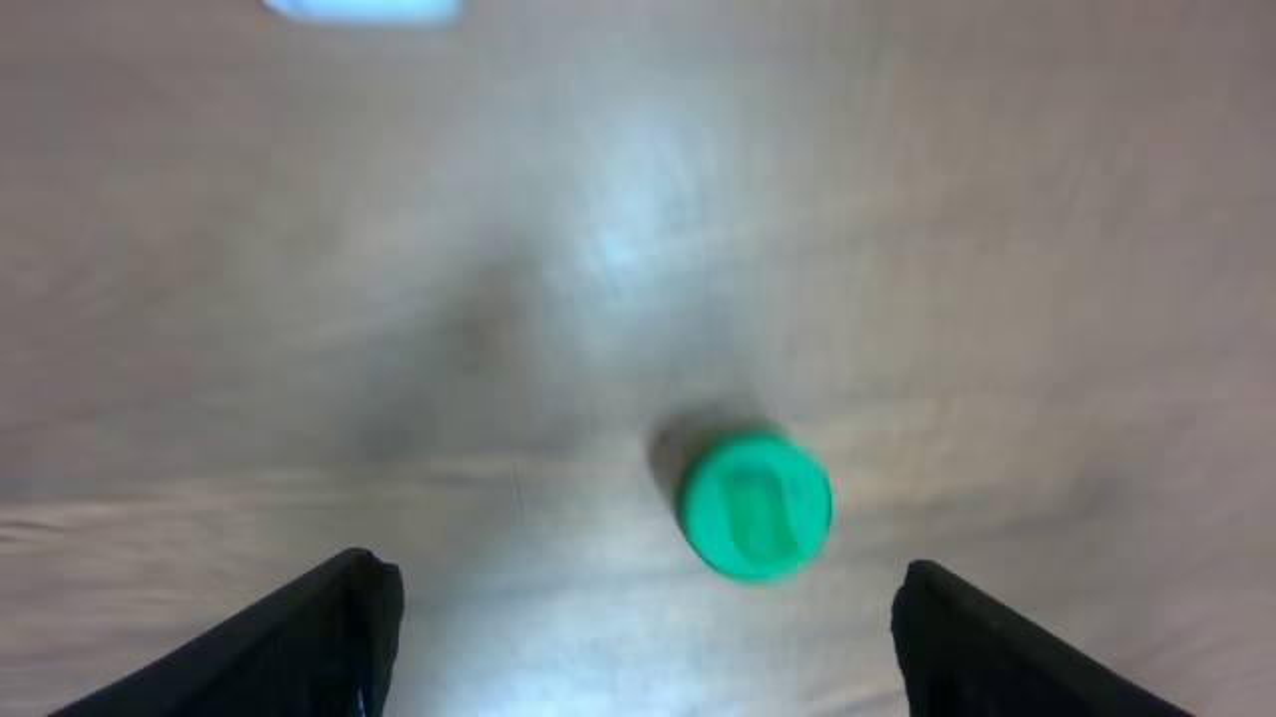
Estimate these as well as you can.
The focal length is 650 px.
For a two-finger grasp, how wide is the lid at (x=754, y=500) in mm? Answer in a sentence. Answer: It measures about 63 mm.
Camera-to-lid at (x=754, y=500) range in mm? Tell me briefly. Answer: Around 276 mm.
